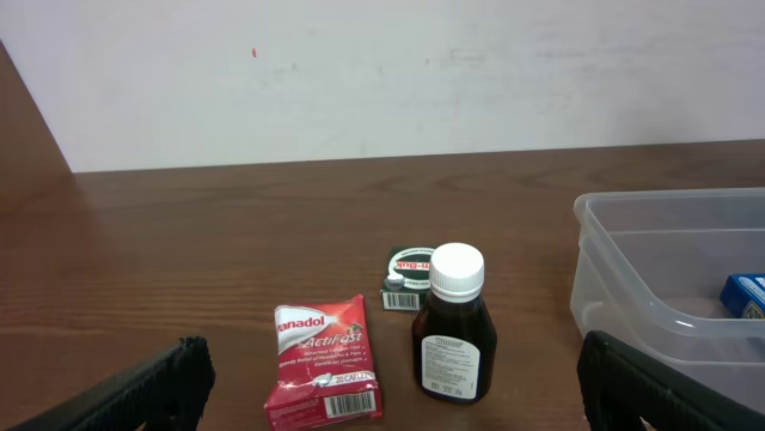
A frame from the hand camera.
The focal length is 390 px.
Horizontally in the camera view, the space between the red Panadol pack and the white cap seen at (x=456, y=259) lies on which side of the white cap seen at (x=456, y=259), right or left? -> Left.
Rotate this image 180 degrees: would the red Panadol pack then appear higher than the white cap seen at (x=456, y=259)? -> Yes.
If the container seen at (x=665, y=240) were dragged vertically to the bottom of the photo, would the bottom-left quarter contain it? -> No.
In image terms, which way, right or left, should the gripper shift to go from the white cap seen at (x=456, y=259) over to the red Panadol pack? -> Left.
